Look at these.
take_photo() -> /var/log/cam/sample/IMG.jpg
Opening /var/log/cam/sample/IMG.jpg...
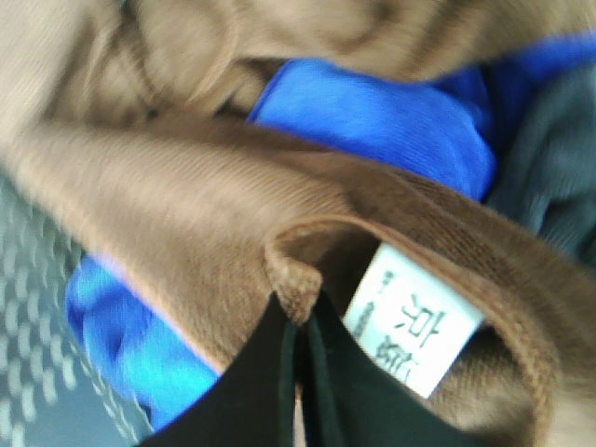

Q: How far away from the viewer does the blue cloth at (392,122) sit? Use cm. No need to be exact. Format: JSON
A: {"value_cm": 16}
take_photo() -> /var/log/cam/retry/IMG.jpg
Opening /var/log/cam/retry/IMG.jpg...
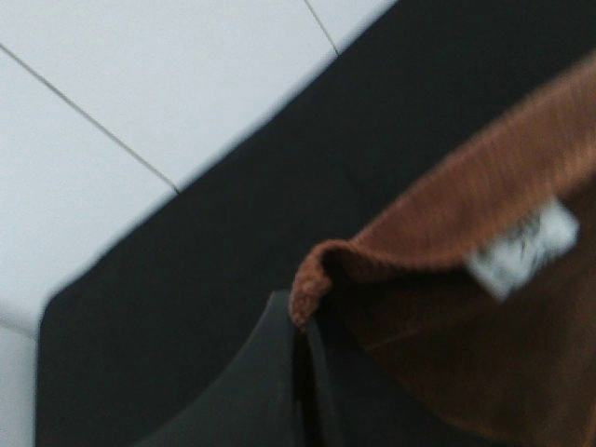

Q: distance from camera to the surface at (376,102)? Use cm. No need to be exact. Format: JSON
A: {"value_cm": 66}
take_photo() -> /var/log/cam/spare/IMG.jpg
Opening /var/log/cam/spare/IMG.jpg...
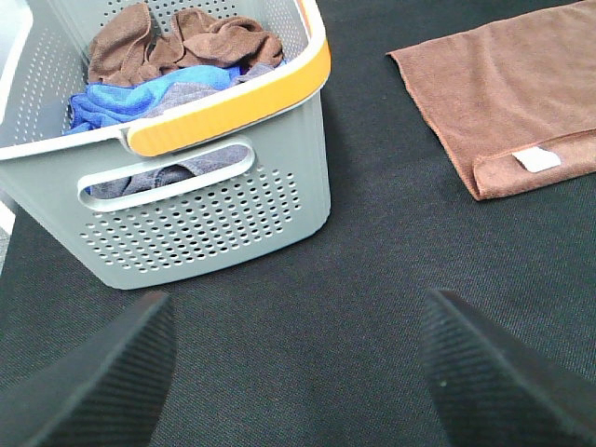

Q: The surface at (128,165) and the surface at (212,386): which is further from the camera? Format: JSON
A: {"value": "surface at (212,386)"}
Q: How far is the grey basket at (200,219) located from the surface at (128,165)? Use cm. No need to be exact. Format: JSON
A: {"value_cm": 8}
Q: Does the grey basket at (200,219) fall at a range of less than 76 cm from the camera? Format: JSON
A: {"value": true}
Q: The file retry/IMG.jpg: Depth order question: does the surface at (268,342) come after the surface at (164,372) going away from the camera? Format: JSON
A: {"value": false}
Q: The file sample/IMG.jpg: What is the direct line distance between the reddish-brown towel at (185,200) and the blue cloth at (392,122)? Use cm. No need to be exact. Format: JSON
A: {"value_cm": 8}
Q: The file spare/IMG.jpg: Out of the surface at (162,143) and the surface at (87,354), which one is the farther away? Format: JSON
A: {"value": "surface at (162,143)"}
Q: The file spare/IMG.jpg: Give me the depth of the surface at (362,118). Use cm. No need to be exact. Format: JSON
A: {"value_cm": 54}
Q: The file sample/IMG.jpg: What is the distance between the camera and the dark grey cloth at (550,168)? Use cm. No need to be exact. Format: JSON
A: {"value_cm": 15}
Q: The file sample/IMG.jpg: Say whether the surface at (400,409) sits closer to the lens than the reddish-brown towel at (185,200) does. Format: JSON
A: {"value": true}
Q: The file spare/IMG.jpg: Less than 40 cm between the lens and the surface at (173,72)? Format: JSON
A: {"value": false}
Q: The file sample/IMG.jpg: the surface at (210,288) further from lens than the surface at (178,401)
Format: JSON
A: {"value": false}
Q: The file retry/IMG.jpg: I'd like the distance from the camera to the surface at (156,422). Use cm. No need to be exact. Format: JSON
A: {"value_cm": 53}
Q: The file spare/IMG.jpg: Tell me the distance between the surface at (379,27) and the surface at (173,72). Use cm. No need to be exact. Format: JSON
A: {"value_cm": 30}
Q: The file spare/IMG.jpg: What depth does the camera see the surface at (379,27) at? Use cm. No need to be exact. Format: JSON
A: {"value_cm": 65}
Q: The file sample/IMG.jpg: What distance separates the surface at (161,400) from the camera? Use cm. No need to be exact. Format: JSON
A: {"value_cm": 18}
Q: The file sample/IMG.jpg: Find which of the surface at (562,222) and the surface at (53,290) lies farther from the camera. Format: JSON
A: {"value": "surface at (53,290)"}
